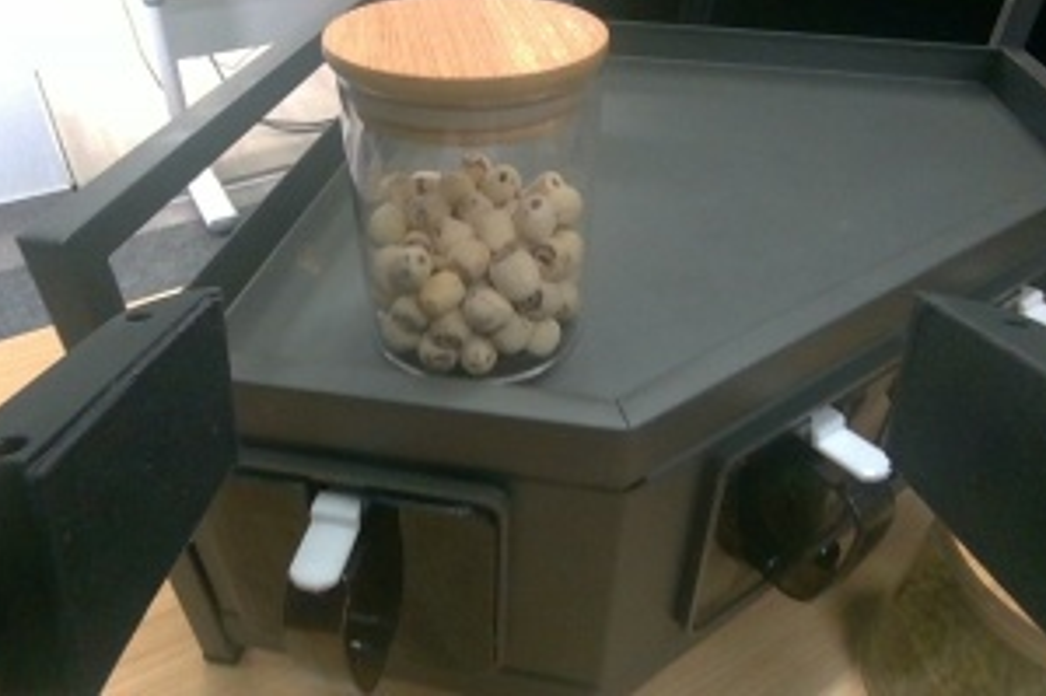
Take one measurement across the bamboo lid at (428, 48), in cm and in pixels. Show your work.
Physical span: about 6.2 cm
Edges: (323, 48), (606, 48)
Apparent span = 606 - 323 = 283 px
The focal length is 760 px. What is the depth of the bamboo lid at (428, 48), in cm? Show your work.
Depth = focal length * physical span / apparent span = 760 * 6.2 / 283 = 16.7 cm
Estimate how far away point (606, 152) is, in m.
0.318
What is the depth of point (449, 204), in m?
0.172
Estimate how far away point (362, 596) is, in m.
0.196
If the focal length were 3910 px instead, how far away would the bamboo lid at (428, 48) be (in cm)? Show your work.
Depth = focal length * physical span / apparent span = 3910 * 6.2 / 283 = 85.7 cm
